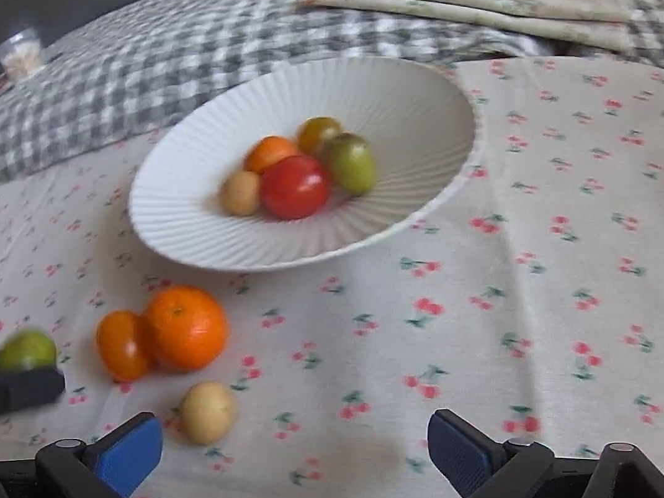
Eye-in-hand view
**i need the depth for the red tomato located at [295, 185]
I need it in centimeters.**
approx. 24.9 cm

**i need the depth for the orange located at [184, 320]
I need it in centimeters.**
approx. 20.8 cm

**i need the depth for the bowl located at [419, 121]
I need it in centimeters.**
approx. 26.0 cm

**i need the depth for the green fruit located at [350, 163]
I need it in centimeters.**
approx. 24.2 cm

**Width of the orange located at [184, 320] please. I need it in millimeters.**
approx. 38 mm

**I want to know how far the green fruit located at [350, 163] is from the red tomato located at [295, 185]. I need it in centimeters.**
approx. 3.3 cm

